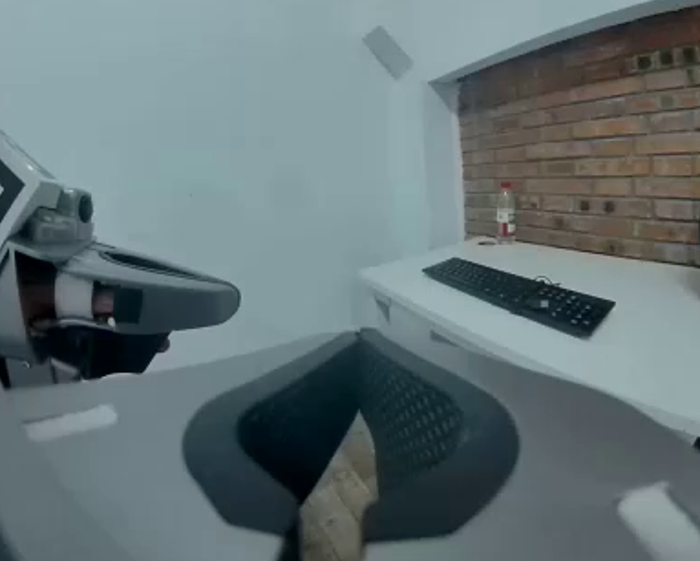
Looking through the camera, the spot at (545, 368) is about 35.3cm away.
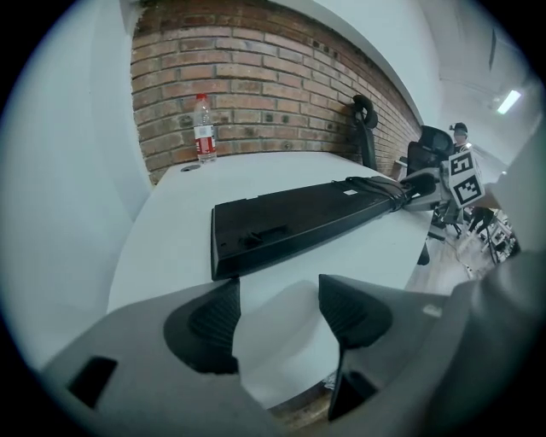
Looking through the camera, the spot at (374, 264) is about 13.0cm away.
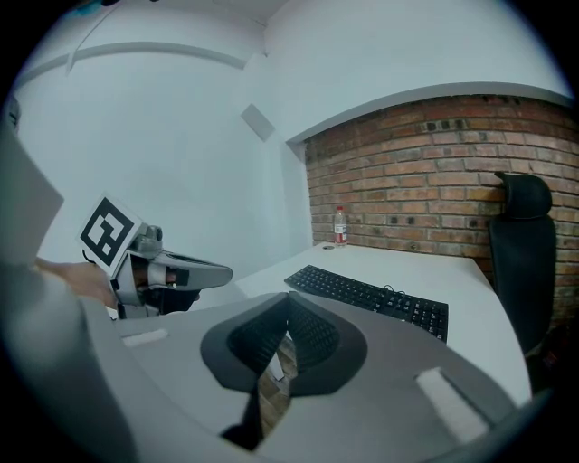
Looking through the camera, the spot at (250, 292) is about 41.3cm away.
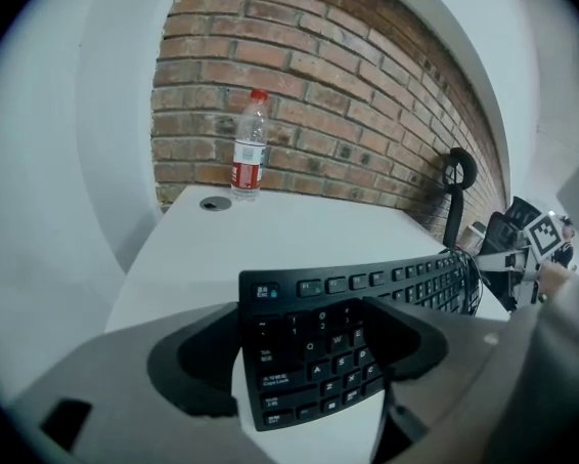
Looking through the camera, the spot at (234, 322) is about 8.8cm away.
